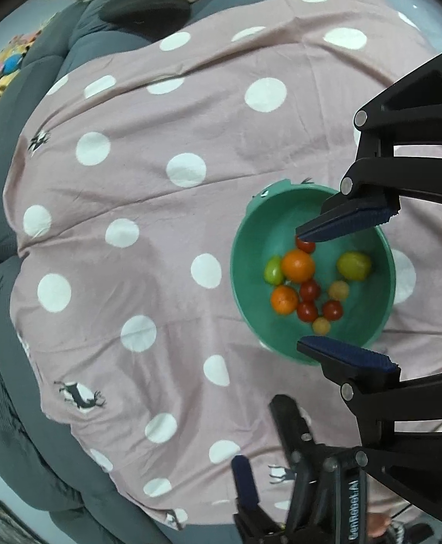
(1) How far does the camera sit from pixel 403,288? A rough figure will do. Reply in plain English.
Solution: From where the picture was taken, pixel 403,288 is about 224 mm away.
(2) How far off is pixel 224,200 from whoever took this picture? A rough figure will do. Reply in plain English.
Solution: Pixel 224,200 lies at roughly 414 mm from the camera.
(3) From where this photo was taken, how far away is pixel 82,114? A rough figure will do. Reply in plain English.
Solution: The z-distance from the camera to pixel 82,114 is 336 mm.
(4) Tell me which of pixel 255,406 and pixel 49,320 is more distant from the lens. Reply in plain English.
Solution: Looking at pixel 255,406 and pixel 49,320, the one further back is pixel 255,406.
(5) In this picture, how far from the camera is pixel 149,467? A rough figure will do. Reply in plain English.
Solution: The camera is separated from pixel 149,467 by 372 mm.
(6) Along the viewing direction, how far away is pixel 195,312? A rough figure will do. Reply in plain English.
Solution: Pixel 195,312 appears at a camera distance of 473 mm.
